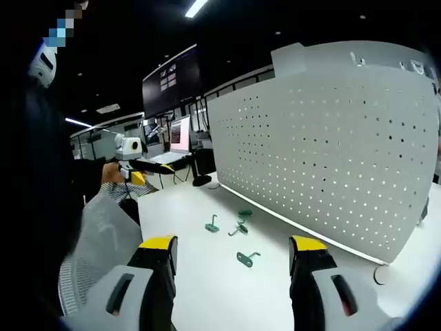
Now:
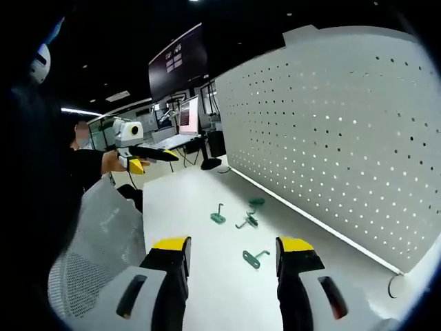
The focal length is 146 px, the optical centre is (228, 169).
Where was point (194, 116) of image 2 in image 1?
[185, 134]
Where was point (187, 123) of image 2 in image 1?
[178, 141]
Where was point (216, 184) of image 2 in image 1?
[207, 198]
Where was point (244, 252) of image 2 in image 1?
[238, 254]
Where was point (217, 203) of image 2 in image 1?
[211, 214]
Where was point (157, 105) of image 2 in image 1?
[146, 121]
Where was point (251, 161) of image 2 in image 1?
[240, 177]
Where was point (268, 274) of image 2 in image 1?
[260, 271]
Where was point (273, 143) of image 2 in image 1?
[260, 162]
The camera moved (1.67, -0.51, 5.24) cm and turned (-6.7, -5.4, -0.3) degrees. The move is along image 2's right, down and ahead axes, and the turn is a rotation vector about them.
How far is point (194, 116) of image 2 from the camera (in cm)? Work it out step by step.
Same point in image 1: (185, 134)
Lens distortion: small
Without the rotation = (185, 134) rotated by (6.7, 5.4, 0.3) degrees = (199, 116)
Shift in x = 199 - 194 = 5 px, too small to triangulate
Estimated depth ≈ 81.6 cm
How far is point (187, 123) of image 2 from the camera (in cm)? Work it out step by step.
Same point in image 1: (178, 141)
Lens distortion: small
Without the rotation = (178, 141) rotated by (6.7, 5.4, 0.3) degrees = (192, 124)
Shift in x = 192 - 187 = 5 px, too small to triangulate
Estimated depth ≈ 92.6 cm
